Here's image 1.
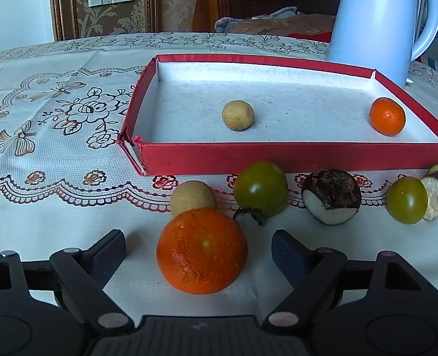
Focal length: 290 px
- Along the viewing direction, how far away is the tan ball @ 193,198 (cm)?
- 16.0cm.
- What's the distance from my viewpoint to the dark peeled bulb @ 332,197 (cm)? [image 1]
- 17.1cm.
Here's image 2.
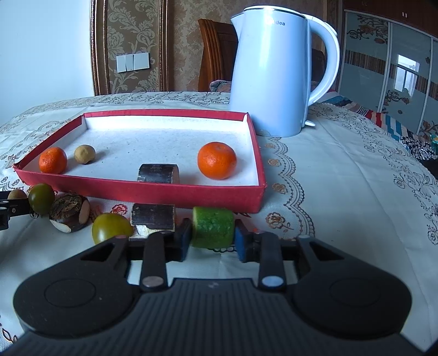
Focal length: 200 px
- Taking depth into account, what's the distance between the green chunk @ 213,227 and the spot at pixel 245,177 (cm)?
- 11.2cm.
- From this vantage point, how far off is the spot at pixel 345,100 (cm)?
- 159.7cm.
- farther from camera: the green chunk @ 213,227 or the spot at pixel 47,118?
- The spot at pixel 47,118.
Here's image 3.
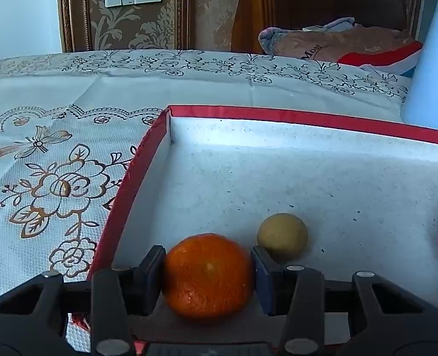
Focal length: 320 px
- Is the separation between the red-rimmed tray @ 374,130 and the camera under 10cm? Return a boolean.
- False
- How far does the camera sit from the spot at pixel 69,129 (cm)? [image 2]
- 29.6cm.
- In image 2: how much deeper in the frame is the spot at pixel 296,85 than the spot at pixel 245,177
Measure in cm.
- 7.6cm.
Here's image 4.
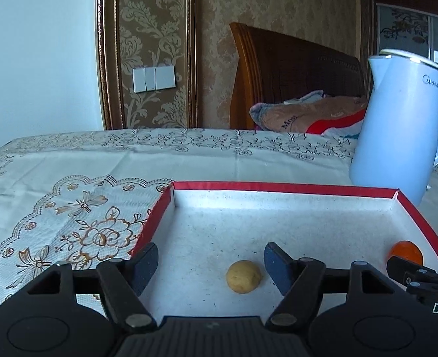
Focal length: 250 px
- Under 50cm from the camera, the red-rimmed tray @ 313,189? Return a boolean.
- True
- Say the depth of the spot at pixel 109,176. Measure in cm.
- 36.5cm.
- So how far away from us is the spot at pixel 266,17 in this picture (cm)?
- 115.9cm.
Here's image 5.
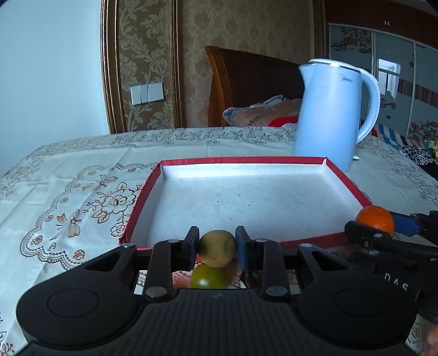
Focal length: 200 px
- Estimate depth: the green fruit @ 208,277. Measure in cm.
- 16.6cm.
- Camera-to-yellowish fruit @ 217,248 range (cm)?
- 13.3cm.
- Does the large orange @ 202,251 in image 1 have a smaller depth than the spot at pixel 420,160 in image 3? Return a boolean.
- True
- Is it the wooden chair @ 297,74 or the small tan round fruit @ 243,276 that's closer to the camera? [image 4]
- The small tan round fruit.
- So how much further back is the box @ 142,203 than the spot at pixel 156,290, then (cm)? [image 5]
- 20.1cm.
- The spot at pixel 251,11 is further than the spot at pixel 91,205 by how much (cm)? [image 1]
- 102.7cm.
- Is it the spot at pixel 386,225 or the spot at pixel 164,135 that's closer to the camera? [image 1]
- The spot at pixel 386,225.
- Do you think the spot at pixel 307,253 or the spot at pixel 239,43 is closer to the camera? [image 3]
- The spot at pixel 307,253.
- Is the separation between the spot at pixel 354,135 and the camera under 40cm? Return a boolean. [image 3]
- True
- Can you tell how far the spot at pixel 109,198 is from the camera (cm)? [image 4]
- 31.7cm.
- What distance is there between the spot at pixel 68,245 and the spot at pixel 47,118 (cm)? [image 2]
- 52.6cm.
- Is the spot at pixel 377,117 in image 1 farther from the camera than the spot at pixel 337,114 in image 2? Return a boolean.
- False
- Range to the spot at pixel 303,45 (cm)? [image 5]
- 188.1cm.
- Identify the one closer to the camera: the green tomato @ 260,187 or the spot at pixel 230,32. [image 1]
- The green tomato @ 260,187.
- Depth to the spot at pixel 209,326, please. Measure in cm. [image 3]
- 14.2cm.
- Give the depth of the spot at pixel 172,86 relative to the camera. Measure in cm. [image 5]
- 97.0cm.
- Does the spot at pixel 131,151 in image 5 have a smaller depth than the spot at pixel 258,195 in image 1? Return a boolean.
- False
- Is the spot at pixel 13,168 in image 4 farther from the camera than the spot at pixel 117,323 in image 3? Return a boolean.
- True
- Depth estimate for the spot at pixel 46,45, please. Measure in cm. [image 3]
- 70.6cm.
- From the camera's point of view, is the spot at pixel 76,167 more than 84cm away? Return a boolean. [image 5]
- False
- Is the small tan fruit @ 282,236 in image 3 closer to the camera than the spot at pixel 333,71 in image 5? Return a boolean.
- True
